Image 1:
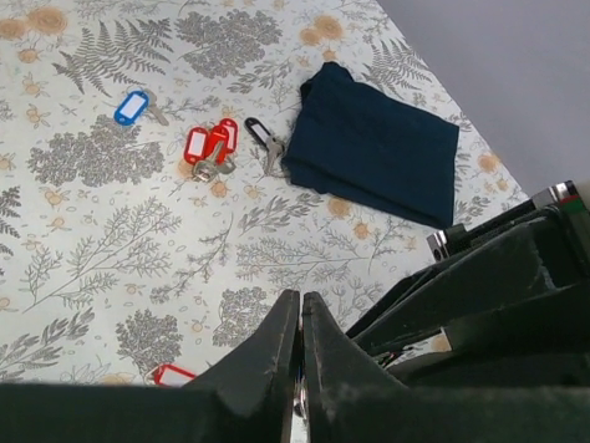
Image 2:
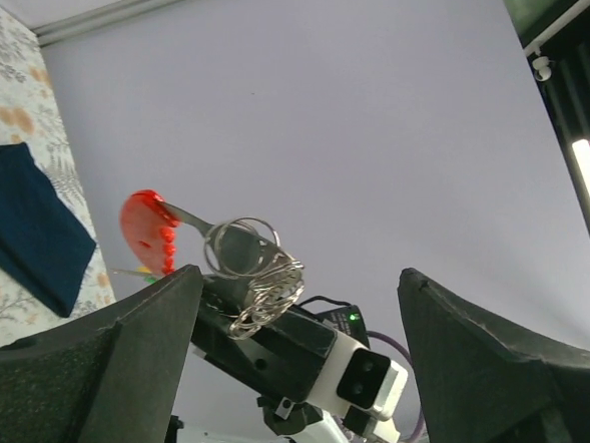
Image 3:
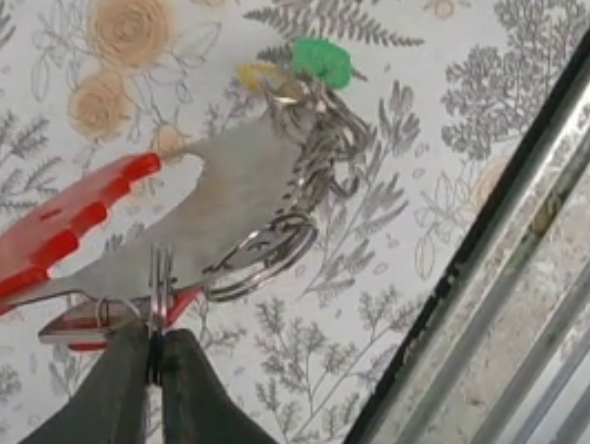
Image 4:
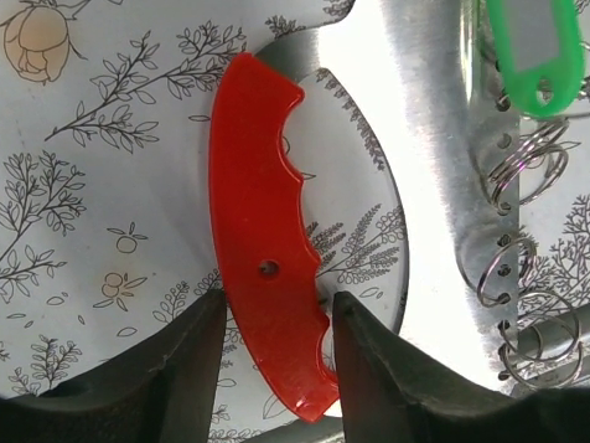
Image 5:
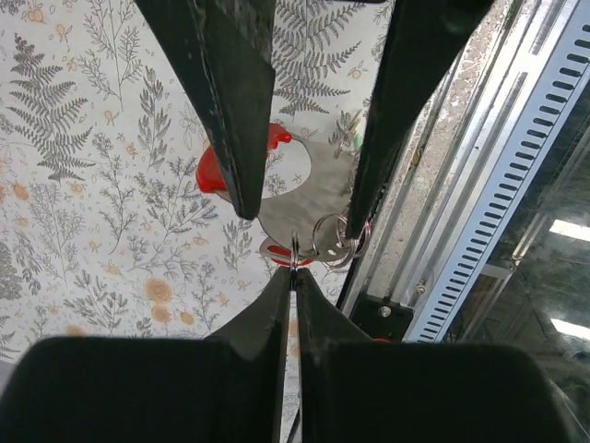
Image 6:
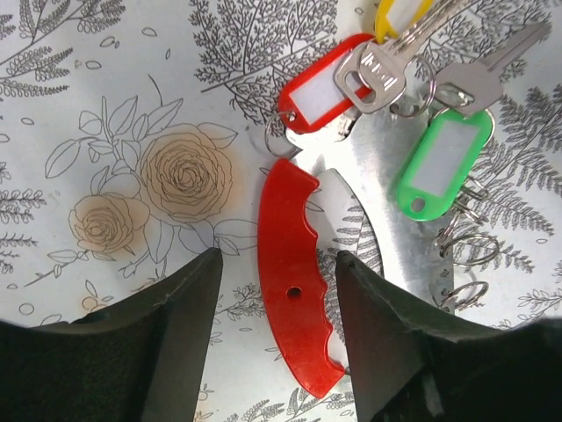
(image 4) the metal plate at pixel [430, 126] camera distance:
5 inches.
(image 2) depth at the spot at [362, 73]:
32 inches.
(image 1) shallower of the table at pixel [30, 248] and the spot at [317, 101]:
The table at pixel [30, 248].
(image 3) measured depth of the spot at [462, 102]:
15 inches.
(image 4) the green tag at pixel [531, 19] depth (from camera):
4 inches.
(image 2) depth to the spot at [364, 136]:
32 inches.
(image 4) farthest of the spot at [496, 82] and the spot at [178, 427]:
The spot at [496, 82].
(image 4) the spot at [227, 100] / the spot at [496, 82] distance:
3 inches.
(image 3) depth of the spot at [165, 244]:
6 inches.
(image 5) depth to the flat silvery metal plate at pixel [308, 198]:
7 inches.
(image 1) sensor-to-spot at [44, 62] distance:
21 inches.
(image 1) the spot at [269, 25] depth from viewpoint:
27 inches.
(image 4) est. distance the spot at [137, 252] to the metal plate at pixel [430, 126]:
4 inches.
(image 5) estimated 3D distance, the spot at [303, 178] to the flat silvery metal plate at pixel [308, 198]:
8 inches.
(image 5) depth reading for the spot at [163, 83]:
14 inches.
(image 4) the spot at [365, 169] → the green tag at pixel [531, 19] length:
2 inches.
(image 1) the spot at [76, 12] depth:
23 inches.
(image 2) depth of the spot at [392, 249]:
31 inches.
